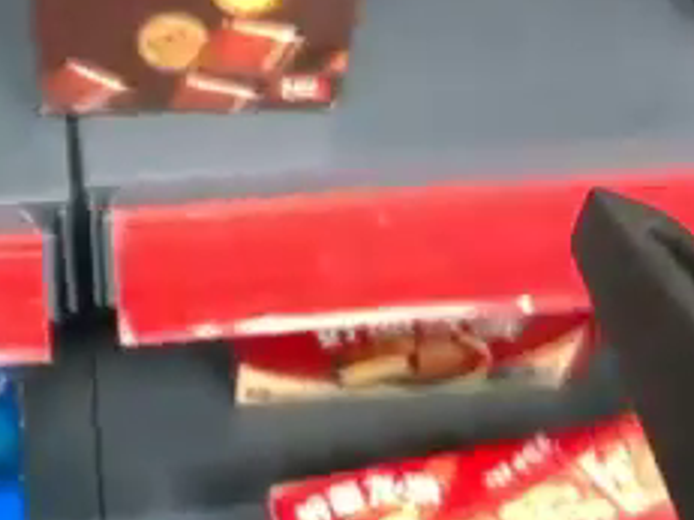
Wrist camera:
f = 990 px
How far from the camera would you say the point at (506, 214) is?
Around 300 mm
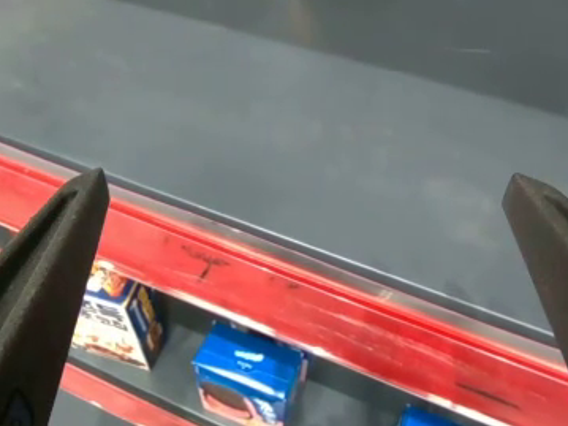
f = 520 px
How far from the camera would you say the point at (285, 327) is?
Around 251 mm
